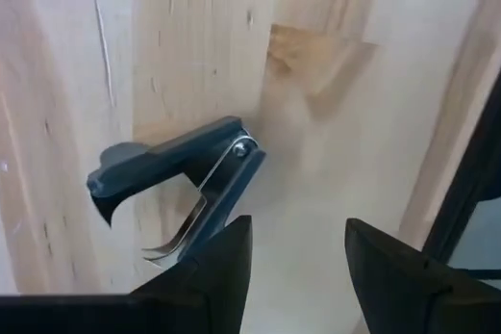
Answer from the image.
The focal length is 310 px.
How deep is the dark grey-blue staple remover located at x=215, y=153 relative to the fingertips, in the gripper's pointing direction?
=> 13 mm along the approach axis.
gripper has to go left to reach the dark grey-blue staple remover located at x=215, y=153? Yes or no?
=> Yes
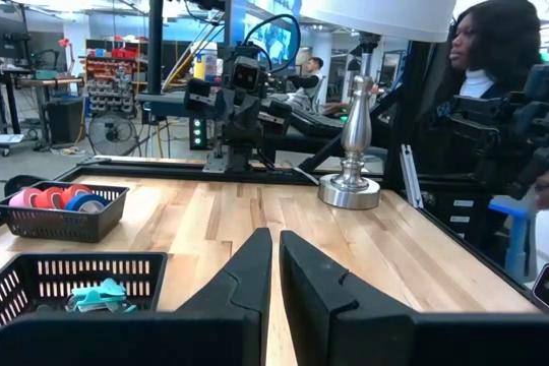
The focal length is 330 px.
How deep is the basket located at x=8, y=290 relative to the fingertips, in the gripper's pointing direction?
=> 127 mm along the approach axis.
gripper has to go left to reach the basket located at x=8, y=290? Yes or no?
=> Yes
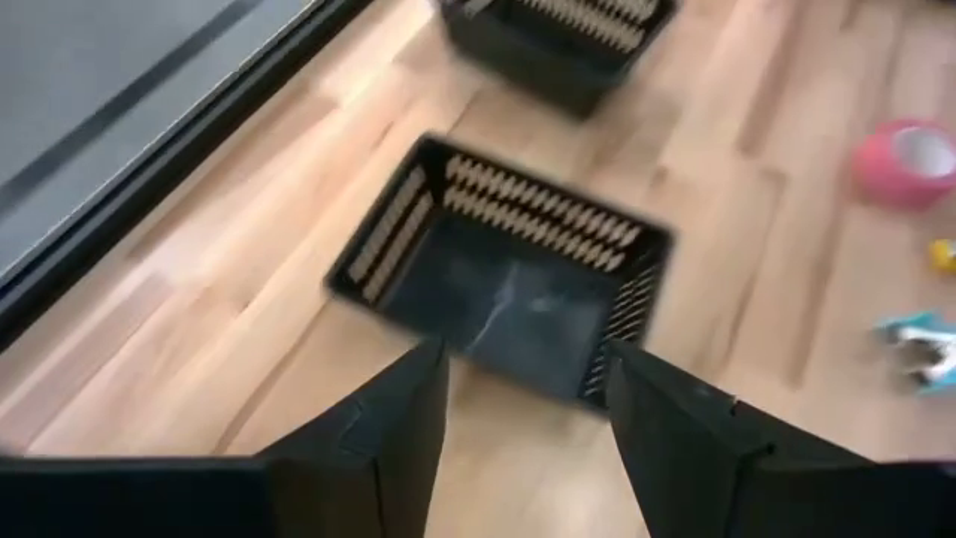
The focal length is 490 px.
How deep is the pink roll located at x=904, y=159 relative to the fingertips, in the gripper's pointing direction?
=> 251 mm along the approach axis.
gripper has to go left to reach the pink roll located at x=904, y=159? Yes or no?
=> No
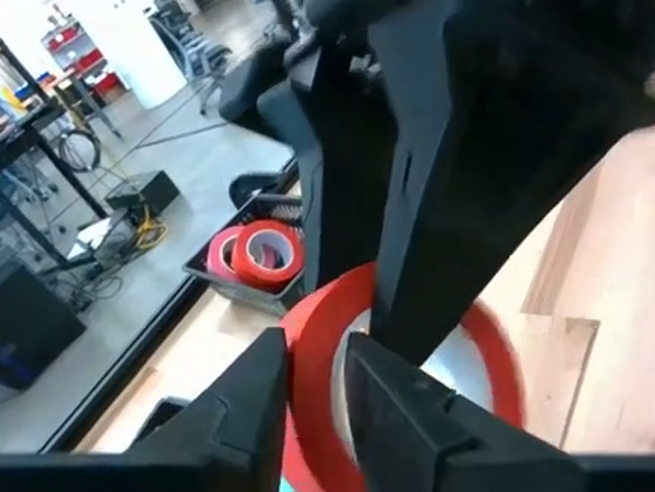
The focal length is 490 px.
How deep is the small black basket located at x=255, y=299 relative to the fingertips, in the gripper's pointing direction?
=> 282 mm along the approach axis.
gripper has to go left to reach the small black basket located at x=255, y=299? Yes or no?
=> Yes
